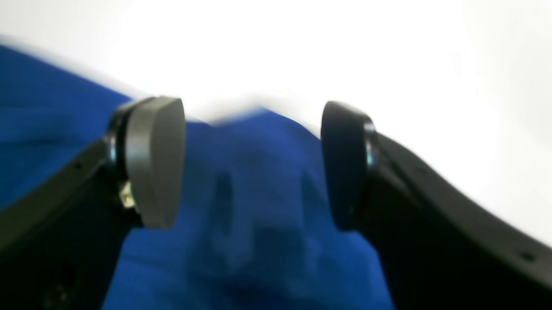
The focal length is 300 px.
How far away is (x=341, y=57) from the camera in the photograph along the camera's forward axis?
25.8 cm

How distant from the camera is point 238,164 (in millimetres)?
257

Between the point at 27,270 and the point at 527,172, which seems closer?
the point at 27,270

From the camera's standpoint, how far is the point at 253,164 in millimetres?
255

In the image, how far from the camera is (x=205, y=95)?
10.55 inches

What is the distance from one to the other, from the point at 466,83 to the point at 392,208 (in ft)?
0.702

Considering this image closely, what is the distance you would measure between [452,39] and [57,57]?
1.215ft

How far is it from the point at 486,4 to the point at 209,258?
0.993ft

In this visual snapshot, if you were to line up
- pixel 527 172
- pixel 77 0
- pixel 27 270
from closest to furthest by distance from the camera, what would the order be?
pixel 27 270
pixel 527 172
pixel 77 0

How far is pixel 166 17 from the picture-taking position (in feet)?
0.928

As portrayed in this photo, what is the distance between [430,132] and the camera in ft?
0.801

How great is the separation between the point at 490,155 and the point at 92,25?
14.85 inches

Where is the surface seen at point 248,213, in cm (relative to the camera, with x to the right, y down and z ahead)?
(-2.4, 4.8, 25.3)

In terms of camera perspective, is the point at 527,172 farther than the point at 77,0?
No

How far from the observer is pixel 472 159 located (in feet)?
0.783

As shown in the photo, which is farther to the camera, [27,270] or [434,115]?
[434,115]

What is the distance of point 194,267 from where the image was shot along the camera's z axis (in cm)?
25.2

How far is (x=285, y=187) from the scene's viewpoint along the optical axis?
250 mm

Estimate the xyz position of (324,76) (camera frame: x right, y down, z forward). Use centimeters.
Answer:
(3.9, -6.6, 25.7)

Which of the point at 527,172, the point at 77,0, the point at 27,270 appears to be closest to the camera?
the point at 27,270

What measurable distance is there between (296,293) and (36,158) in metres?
0.276

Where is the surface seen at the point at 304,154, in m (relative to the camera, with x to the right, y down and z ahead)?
(0.022, -0.001, 0.250)

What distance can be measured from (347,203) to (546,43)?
25.2cm
